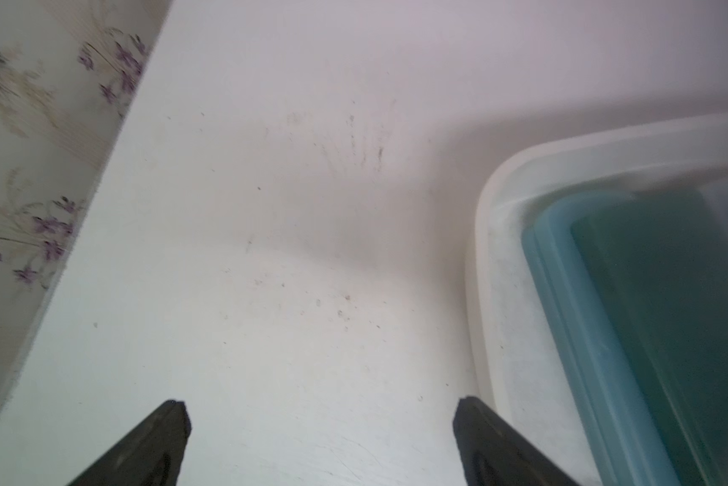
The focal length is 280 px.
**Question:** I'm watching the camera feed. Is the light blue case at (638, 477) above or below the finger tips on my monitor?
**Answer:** below

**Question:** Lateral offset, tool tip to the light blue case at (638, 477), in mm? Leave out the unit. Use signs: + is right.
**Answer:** 200

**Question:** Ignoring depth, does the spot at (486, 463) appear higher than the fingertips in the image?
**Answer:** no

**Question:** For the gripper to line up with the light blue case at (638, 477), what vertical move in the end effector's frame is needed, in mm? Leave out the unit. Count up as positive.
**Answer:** -113

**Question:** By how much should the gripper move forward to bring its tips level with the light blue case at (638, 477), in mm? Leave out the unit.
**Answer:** 37

